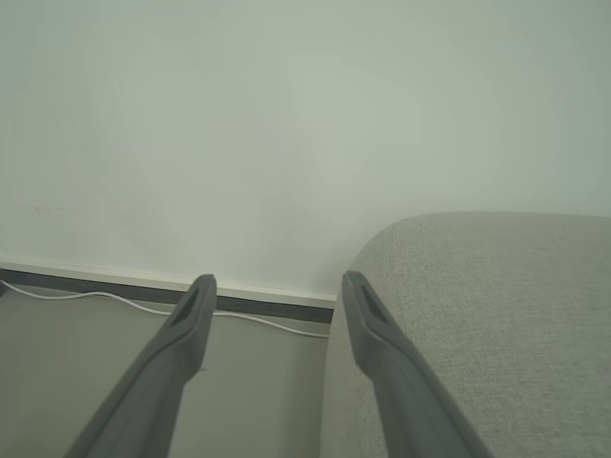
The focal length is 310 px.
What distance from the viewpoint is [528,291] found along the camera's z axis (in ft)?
0.697

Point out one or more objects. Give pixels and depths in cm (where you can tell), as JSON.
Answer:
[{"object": "white cable", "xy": [122, 299]}, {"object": "pale wall", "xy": [249, 128], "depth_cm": 44.2}, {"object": "seat", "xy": [504, 318], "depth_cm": 19.5}]

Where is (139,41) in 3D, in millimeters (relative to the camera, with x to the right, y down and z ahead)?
(-210, -238, 390)

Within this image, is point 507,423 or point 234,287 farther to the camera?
point 234,287

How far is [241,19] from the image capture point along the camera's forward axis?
0.373m

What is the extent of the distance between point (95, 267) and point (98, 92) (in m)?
0.378

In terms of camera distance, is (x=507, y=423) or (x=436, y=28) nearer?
(x=507, y=423)

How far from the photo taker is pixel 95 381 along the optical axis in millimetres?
490

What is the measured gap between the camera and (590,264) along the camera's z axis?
0.235 meters

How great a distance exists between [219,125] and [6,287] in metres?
0.684

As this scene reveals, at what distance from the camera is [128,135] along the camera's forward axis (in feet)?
1.507

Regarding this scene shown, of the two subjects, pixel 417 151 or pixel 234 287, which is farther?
pixel 234 287

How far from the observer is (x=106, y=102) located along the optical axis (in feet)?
1.423

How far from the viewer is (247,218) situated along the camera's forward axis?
0.527 meters

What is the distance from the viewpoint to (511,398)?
151 millimetres

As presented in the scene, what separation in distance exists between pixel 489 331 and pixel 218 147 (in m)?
0.402

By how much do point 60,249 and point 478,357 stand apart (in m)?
0.753

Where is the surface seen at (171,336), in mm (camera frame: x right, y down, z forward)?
(-34, 28, 75)
